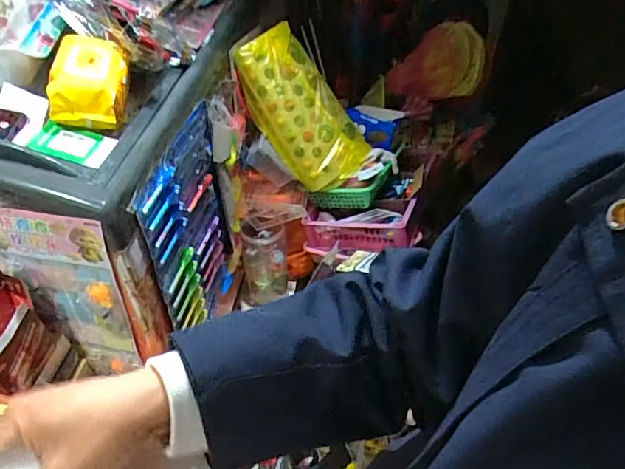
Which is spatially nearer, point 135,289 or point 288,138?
point 135,289

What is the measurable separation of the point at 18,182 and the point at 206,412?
59.1cm

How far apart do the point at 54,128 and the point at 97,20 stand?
22.8cm

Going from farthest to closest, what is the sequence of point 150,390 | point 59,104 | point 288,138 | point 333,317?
1. point 288,138
2. point 59,104
3. point 333,317
4. point 150,390

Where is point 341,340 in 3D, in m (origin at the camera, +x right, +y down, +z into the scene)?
(0.018, 0.072, 0.335)

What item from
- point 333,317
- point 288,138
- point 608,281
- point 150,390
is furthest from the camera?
point 288,138

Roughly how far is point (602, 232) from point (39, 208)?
2.409ft

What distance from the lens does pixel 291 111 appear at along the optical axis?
1.284m

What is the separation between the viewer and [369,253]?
4.354 ft

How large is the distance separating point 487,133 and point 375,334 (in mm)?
1456

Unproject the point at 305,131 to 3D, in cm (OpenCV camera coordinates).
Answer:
(-2.3, -25.3, 129.7)

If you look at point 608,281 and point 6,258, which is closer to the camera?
point 608,281

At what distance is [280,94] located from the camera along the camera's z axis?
50.46 inches

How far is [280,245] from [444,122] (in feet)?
2.229

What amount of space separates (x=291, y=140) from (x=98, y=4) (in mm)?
535

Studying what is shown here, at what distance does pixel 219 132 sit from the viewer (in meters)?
1.100

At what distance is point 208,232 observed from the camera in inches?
43.55

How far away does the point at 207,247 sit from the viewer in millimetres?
1111

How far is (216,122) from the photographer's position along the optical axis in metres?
1.106

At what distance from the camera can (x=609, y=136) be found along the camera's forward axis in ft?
0.715

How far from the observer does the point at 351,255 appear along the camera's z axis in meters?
1.348

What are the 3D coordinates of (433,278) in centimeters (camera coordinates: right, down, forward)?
(7.2, 2.8, 31.1)

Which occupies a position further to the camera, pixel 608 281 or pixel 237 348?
pixel 237 348
